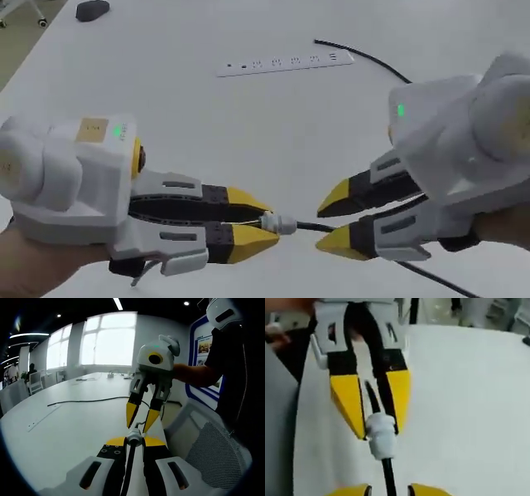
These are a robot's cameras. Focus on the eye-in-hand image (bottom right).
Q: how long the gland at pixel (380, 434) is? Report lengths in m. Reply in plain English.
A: Along its longest axis, the gland at pixel (380, 434) measures 0.032 m.
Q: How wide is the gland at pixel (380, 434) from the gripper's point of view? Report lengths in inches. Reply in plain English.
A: Side to side, the width of the gland at pixel (380, 434) is about 0.7 in.
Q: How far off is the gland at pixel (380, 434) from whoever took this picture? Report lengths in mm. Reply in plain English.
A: The distance from the camera to the gland at pixel (380, 434) is 120 mm.
